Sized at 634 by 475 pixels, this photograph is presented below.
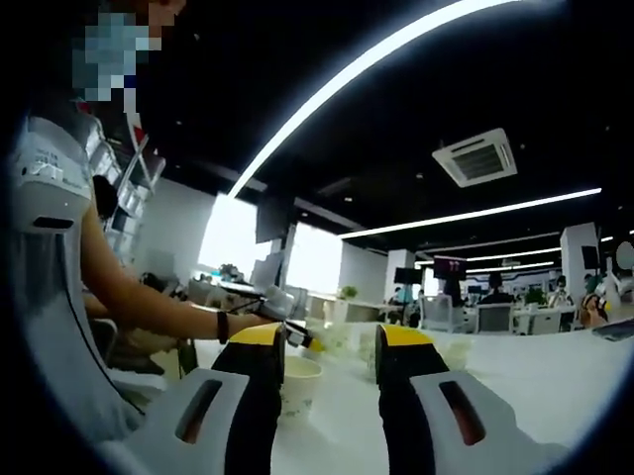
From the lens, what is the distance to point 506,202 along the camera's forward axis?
2.86m

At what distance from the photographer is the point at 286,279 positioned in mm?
5385

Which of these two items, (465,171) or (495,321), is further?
(465,171)

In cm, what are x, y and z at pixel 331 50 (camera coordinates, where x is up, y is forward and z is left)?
(172.5, 146.0, -3.6)

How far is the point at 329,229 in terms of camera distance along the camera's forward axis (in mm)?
6326

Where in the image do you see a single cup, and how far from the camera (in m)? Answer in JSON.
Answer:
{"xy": [299, 385], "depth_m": 0.179}

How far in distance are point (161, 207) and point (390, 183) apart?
495.3cm

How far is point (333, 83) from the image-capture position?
1.51m

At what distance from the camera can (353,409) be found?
231 mm

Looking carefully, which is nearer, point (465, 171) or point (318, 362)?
point (318, 362)

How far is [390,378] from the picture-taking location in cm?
6.3

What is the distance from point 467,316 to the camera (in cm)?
205.6

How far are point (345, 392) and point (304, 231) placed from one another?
5.78 m

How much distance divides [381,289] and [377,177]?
4.48 meters

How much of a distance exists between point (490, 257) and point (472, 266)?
0.75m

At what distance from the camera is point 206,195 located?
445.8 centimetres

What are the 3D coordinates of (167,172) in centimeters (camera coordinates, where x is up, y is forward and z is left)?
(138.0, 379.0, 380.7)

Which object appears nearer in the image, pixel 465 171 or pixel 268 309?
pixel 268 309
